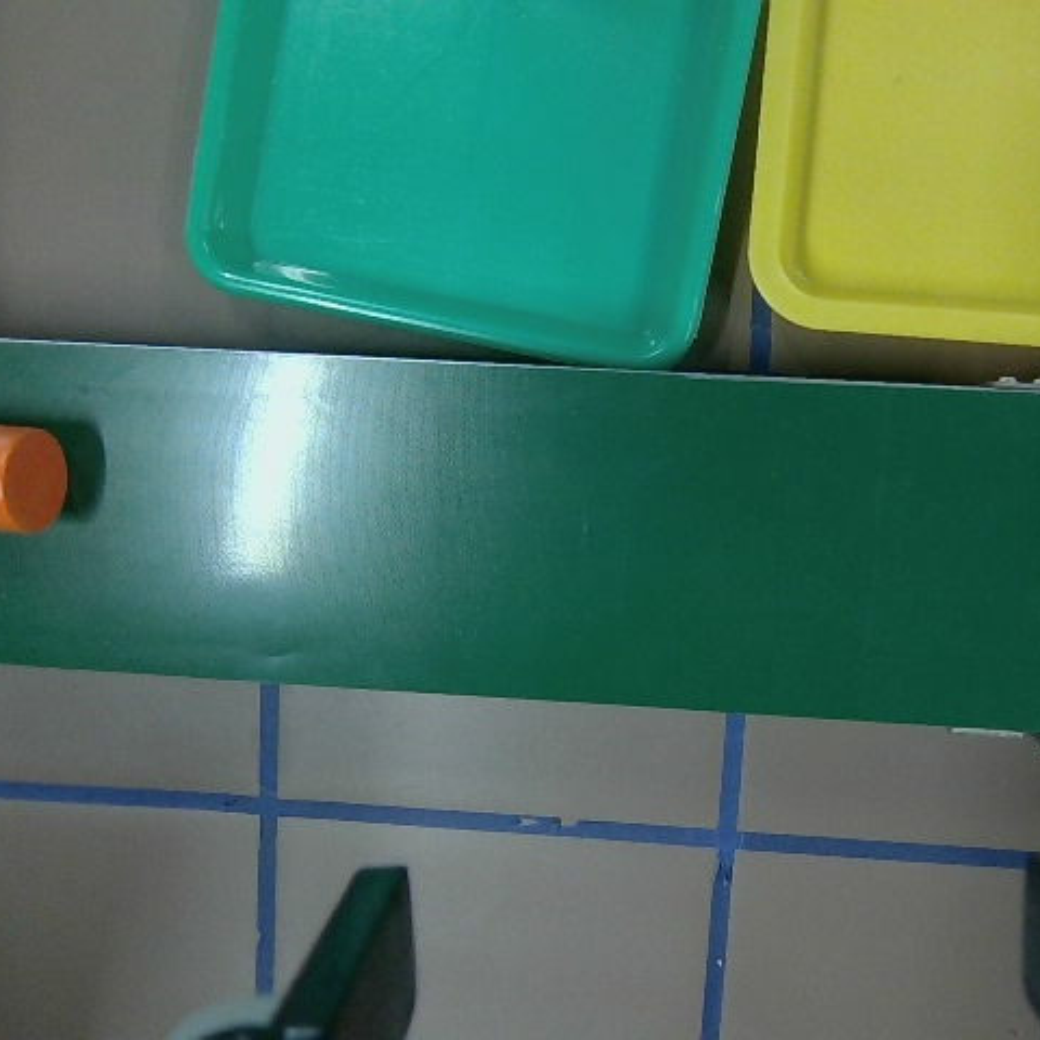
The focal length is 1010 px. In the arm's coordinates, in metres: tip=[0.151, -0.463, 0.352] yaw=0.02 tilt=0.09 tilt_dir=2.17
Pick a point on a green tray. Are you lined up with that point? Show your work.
Green tray: pixel (486, 172)
Going straight down, the gripper lands at: (701, 629)
Gap right in the picture ≈ -0.102 m
Gap up in the picture ≈ 0.221 m
Picture right, in the arm's axes = (cos(yaw), sin(yaw)) = (cos(0.02), sin(0.02)) = (1.000, 0.020)
Picture up, in the arm's axes = (-sin(yaw), cos(yaw)) = (-0.020, 1.000)
Move = gap right × picture right + gap up × picture up = -0.102 × (1.000, 0.020) + 0.221 × (-0.020, 1.000) = (-0.106, 0.219) m
Target = tip + move = (0.151, -0.463) + (-0.106, 0.219) = (0.045, -0.244) m
Length of the move = √((-0.106)² + 0.219²) = 0.243 m
Lined up (within 0.02 m)? 0.243 ≥ 0.02, so no
